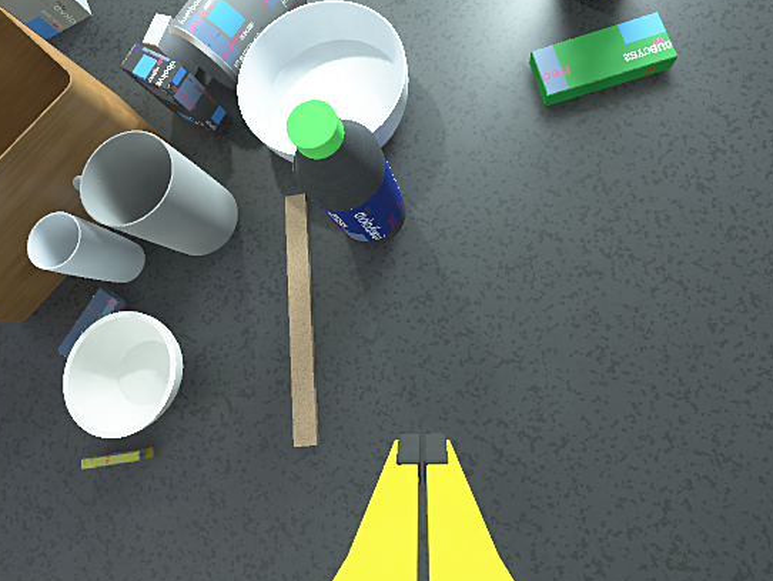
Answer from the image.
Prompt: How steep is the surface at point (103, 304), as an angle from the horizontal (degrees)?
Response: 0

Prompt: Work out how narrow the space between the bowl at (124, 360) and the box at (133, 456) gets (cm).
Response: 1.9

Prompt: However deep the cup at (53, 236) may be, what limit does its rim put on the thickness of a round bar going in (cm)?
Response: 4.4

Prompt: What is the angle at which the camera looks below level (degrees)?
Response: 74

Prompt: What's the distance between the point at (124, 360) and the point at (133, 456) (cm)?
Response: 8.2

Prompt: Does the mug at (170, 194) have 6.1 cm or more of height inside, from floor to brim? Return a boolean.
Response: true

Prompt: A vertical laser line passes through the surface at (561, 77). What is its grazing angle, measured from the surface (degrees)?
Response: 90

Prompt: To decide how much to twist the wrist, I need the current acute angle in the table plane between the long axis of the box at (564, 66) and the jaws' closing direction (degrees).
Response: 14

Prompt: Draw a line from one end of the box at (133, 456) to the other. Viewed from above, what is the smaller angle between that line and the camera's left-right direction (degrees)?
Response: 8

